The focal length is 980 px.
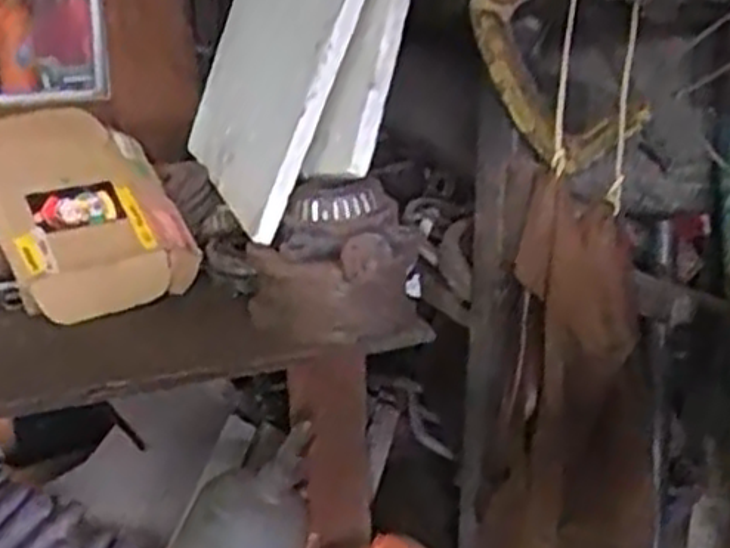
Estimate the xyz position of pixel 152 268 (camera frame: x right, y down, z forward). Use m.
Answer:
(-0.296, -0.008, 1.370)

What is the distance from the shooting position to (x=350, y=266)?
117.4 centimetres

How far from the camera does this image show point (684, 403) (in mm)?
1461

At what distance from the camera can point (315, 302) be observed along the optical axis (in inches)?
47.94

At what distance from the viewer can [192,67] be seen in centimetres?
197.2

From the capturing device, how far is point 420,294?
133.8 cm

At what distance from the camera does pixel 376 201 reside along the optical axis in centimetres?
126.6

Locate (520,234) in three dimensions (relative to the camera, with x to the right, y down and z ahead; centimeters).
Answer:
(17.4, -4.5, 108.8)

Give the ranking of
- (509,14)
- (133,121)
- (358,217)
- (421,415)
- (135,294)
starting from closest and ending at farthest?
1. (509,14)
2. (358,217)
3. (135,294)
4. (421,415)
5. (133,121)

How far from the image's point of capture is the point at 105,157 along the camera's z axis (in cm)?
145.8

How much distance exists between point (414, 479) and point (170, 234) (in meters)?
0.649

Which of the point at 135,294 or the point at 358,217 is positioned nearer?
the point at 358,217

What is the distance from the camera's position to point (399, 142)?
177.7 cm

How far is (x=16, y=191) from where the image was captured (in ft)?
4.511

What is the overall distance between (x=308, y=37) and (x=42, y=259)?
477mm

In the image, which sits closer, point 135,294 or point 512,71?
point 512,71

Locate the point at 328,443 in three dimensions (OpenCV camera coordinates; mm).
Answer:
(-48, 226, 1299)

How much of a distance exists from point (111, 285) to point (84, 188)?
164 mm

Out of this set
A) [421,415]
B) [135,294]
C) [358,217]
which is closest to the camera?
[358,217]

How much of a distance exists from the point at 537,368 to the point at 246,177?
47.6cm

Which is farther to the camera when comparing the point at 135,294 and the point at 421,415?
the point at 421,415

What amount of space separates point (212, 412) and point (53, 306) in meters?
0.333

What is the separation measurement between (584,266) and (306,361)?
409 millimetres
